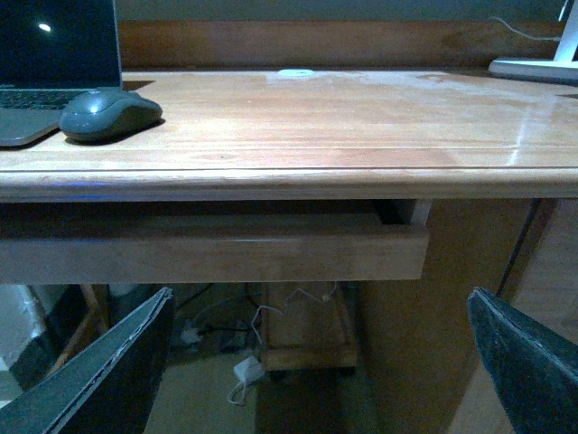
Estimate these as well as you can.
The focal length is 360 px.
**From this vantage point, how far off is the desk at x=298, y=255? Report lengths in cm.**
30.9 centimeters

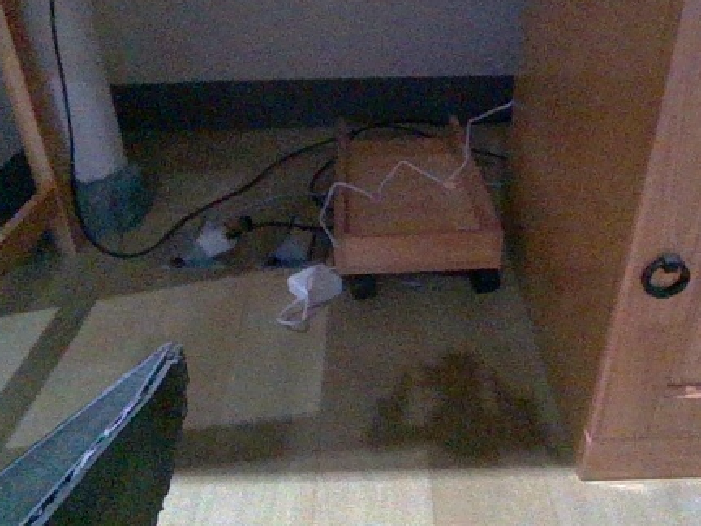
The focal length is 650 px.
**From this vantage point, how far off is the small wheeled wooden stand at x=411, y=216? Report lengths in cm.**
108.5 centimeters

